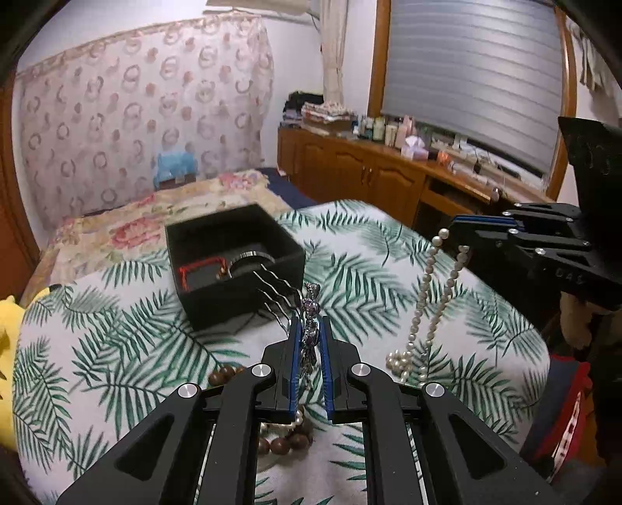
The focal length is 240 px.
Guess how far the point at (162, 126) is from the lens.
A. 276.2 centimetres B. 138.2 centimetres C. 195.3 centimetres D. 390.4 centimetres
B. 138.2 centimetres
Need the closer of the point at (123, 208) and the point at (130, 162) to the camera.
A. the point at (123, 208) B. the point at (130, 162)
A. the point at (123, 208)
Work out how far the point at (486, 114) is from the camera's viewpoint.
A. 23.3 centimetres B. 94.9 centimetres C. 11.5 centimetres D. 47.0 centimetres
B. 94.9 centimetres
Could you work out the distance between the point at (119, 345) and the point at (123, 208)?
A. 16.0 centimetres B. 124.0 centimetres C. 31.7 centimetres D. 62.7 centimetres
B. 124.0 centimetres
